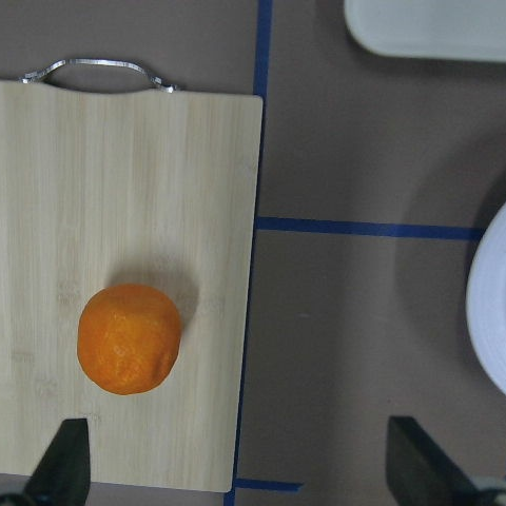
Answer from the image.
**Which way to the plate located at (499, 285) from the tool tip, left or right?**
right

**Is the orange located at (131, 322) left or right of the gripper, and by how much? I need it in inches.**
left 2.2 inches

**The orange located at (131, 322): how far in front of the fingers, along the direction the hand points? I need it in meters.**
0.160 meters

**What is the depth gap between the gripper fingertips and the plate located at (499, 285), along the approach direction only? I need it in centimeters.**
19.6 centimeters

